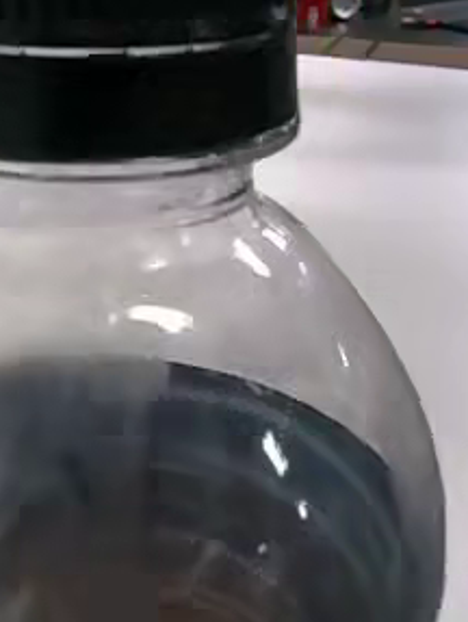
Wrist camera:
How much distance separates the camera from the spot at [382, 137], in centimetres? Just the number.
65.2
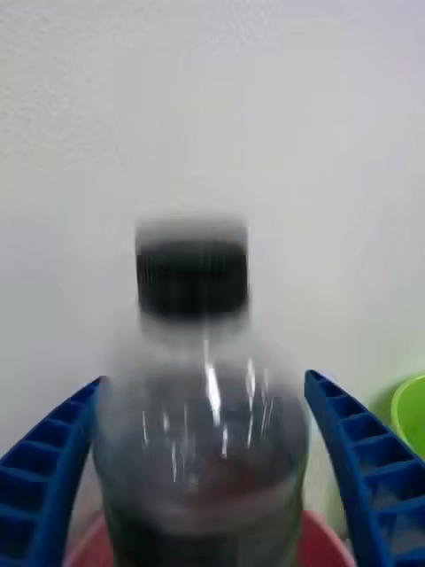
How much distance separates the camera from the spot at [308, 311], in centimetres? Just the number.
23.0
